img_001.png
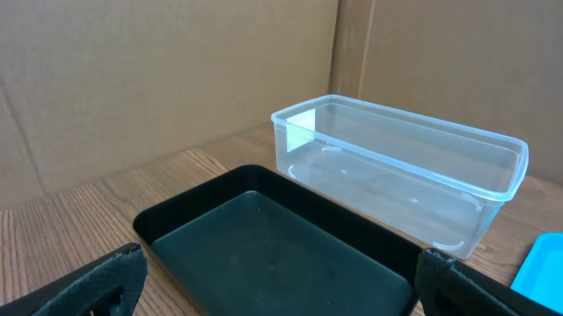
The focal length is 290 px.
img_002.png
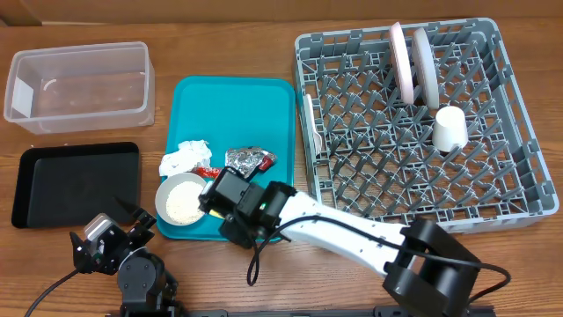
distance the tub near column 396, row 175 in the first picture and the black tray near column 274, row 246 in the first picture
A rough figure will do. Just about 16 cm.
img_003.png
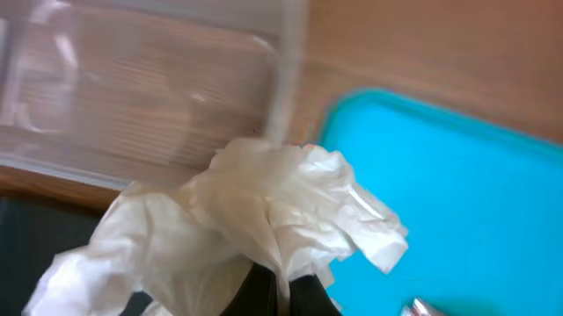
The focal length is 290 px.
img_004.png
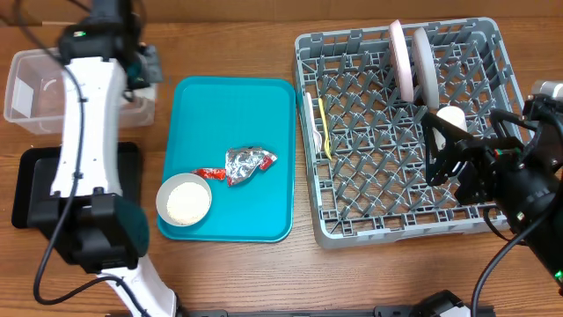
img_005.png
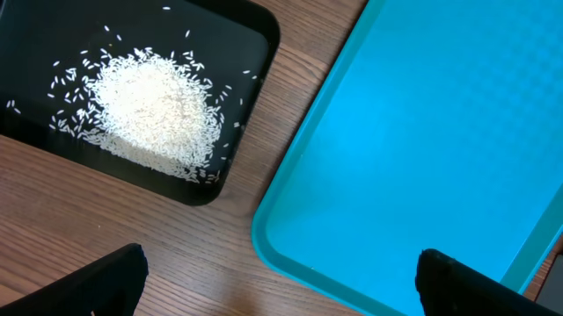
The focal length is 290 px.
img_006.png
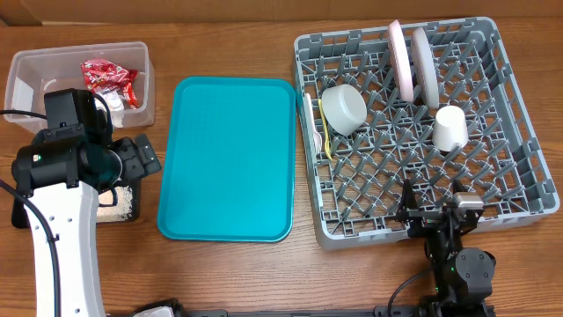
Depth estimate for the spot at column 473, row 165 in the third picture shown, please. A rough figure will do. Estimated at 29 cm.
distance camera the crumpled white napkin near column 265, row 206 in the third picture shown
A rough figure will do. Its depth is about 9 cm.
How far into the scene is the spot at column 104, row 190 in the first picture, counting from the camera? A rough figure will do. Roughly 43 cm from the viewpoint.
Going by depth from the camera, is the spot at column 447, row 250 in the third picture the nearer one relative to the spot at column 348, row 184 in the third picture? no
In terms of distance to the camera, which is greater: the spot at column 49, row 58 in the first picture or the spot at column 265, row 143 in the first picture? The spot at column 265, row 143 in the first picture is further away.
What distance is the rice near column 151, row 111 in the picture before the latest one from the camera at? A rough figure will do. I'd estimate 29 cm.
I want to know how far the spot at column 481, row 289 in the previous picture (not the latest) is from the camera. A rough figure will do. Around 7 cm.
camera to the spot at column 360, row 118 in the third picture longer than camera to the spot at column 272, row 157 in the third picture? yes
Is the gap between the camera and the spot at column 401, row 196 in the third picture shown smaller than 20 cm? no
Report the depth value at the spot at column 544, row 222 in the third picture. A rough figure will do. I'd estimate 29 cm.
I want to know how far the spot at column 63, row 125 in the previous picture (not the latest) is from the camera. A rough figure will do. It's 29 cm away.
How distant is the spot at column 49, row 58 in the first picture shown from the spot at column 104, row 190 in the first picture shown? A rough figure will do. Estimated: 19 cm.
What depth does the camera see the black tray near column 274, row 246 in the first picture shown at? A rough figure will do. Looks like 34 cm.
